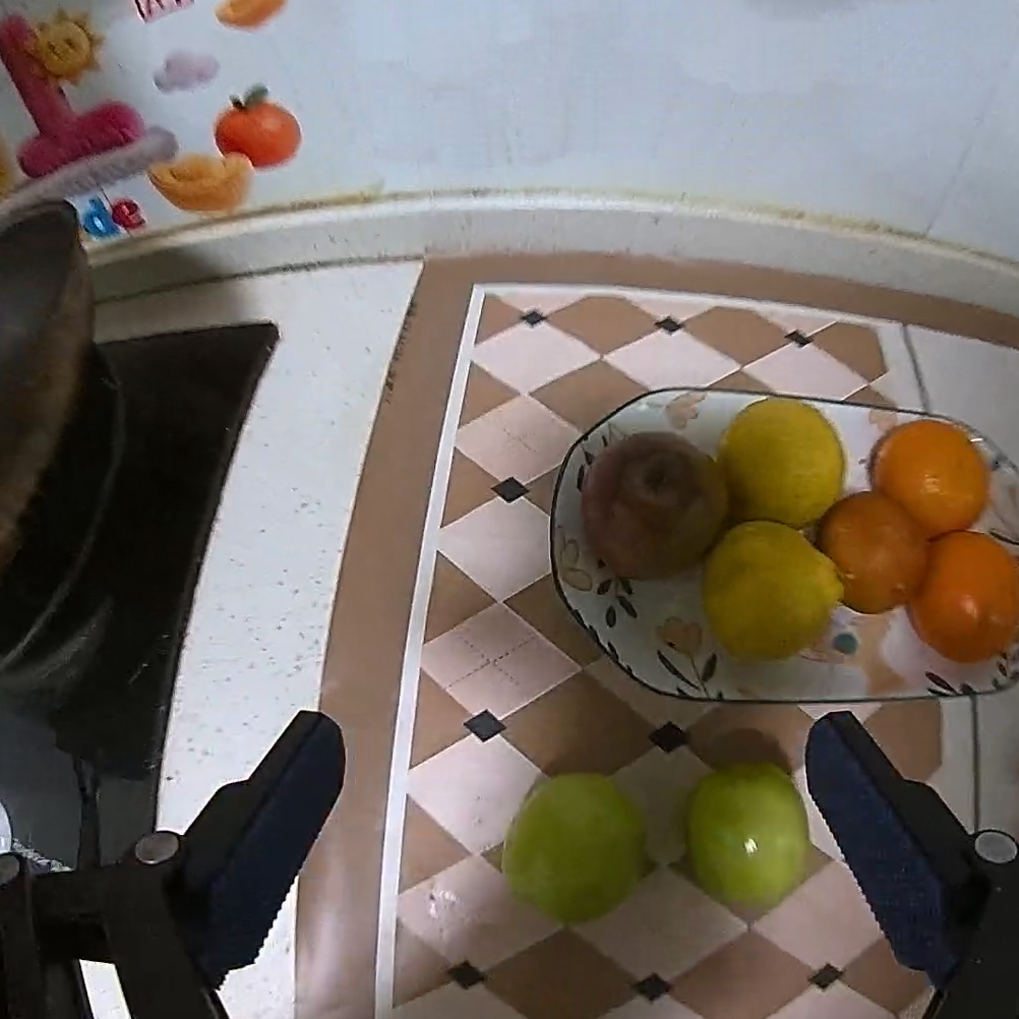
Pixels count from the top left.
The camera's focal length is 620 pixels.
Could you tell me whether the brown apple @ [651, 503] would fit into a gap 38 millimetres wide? no
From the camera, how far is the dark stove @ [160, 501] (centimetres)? around 30.8 centimetres
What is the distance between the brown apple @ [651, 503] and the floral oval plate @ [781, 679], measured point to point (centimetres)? around 9.9 centimetres
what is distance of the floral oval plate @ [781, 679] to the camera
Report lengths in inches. around 10.2 inches
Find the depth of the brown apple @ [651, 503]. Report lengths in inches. around 9.4 inches
